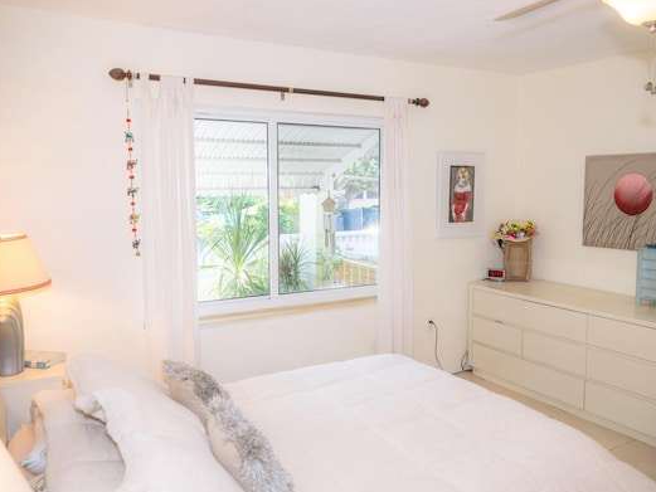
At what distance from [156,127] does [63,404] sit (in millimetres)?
1689

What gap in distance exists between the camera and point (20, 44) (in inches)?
112

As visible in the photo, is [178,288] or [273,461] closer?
[273,461]

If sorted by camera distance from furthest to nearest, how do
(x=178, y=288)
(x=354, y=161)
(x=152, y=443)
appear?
(x=354, y=161)
(x=178, y=288)
(x=152, y=443)

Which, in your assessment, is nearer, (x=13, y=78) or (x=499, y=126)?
(x=13, y=78)

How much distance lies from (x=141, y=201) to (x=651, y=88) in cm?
262

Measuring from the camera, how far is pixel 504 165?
4.48m

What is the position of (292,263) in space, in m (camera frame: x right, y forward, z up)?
(-0.25, 3.78, -0.13)

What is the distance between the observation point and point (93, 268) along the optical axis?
309cm

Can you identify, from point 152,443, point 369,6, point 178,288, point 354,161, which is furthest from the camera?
point 354,161

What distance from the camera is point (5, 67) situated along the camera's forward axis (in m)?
2.81

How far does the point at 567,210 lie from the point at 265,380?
2.88 m

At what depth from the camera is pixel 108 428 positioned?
1.56m

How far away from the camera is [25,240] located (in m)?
2.62

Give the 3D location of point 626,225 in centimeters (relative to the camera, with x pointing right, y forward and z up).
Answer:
(217, 373, 15)

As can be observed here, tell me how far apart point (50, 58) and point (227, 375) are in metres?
2.12

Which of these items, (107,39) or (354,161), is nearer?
(107,39)

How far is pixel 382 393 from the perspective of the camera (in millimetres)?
2479

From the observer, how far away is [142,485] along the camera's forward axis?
1.32 m

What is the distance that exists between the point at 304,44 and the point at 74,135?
4.94 feet

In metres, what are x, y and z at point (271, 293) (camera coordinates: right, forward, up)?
(-0.39, 3.69, -0.33)

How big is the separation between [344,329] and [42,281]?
2.02 metres

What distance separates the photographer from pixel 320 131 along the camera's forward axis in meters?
3.79
